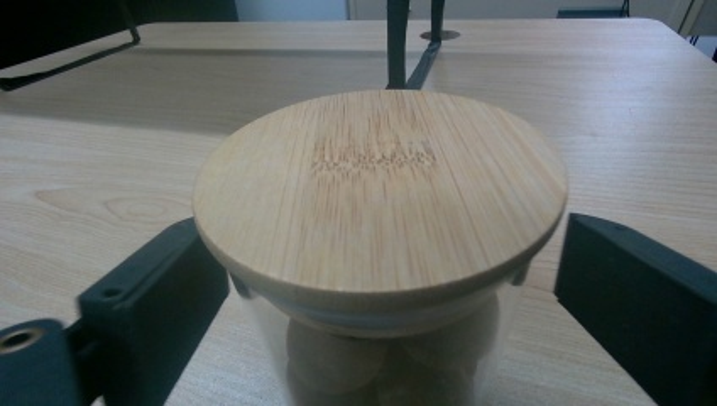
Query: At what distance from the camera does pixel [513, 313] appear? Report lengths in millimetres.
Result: I'd say 140 millimetres.
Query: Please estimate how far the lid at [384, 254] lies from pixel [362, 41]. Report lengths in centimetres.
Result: It's about 48 centimetres.
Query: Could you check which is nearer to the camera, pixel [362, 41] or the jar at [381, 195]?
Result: the jar at [381, 195]
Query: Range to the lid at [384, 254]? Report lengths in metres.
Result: I'd estimate 0.05 metres.
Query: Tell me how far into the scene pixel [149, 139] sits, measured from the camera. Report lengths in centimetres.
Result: It's 29 centimetres away.
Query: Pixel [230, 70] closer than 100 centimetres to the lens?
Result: yes
